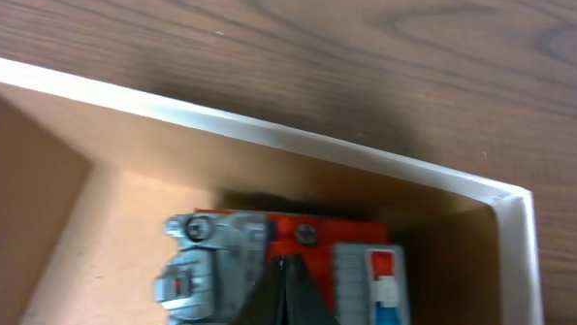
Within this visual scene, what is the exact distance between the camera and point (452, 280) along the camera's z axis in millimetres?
115

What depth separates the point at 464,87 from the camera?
9.28 inches

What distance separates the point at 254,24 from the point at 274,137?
167mm

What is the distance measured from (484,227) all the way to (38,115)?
167 millimetres

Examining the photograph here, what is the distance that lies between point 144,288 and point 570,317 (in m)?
0.244

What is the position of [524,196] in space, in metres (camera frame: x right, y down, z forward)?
(0.071, 0.010, 0.095)

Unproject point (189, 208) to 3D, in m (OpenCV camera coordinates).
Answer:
(-0.057, 0.026, 0.180)

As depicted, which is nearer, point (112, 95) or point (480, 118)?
point (112, 95)

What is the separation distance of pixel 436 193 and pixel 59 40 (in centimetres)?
24.8

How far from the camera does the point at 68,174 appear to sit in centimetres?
16.1

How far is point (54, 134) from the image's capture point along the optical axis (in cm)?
14.0

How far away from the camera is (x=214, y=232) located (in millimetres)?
121

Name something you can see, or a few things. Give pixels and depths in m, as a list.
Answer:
- container wall (296, 141): 0.096 m

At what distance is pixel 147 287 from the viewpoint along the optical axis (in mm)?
164

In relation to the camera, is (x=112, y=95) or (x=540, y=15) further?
(x=540, y=15)

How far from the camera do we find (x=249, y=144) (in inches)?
3.89

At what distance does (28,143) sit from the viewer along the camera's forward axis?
129 millimetres

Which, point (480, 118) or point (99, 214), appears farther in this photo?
point (480, 118)
